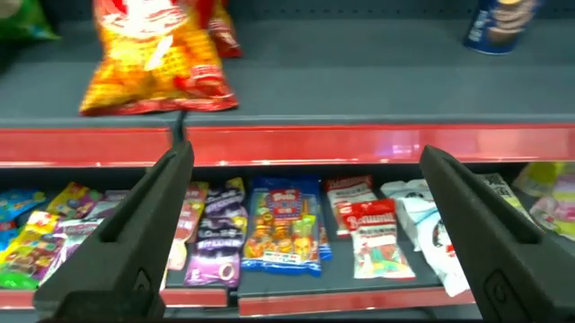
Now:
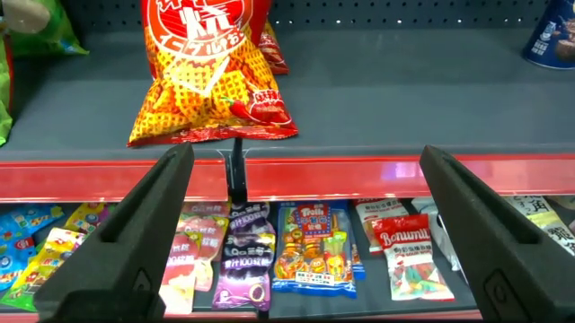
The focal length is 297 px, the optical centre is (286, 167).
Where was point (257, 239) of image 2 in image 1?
[230, 222]
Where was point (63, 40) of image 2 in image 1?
[33, 26]
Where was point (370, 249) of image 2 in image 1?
[338, 232]
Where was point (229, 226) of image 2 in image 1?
[204, 210]
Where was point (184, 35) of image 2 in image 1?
[126, 14]
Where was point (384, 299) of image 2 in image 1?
[347, 277]
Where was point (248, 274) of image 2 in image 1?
[219, 254]
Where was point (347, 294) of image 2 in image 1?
[312, 273]
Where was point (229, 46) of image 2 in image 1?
[170, 24]
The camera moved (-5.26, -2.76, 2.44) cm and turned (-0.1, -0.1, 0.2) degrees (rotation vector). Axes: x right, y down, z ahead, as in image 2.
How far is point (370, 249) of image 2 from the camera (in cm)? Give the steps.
In image 1: (338, 232)
Lens distortion: small
With the camera's turn undone = (338, 232) rotated by (0.1, 0.1, -0.2) degrees = (339, 231)
Disparity in x = 339 - 370 = -31 px
Pixels from centre = 339 - 286 = 53 px
Depth = (focal length * move right - pixels from centre * move ahead) / disparity = (297 * (-5.26) - 53 * 2.44) / (-31) = (-1562.22 - 129.32) / (-31) = -1691.54 / (-31) = 54.6 cm
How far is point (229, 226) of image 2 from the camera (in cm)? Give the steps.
In image 1: (204, 210)
Lens distortion: small
With the camera's turn undone = (204, 210) rotated by (0.1, 0.1, -0.2) degrees = (205, 210)
Disparity in x = 205 - 229 = -24 px
Pixels from centre = 205 - 286 = -81 px
Depth = (focal length * move right - pixels from centre * move ahead) / disparity = (297 * (-5.26) - (-81) * 2.44) / (-24) = (-1562.22 - (-197.64)) / (-24) = -1364.58 / (-24) = 56.9 cm
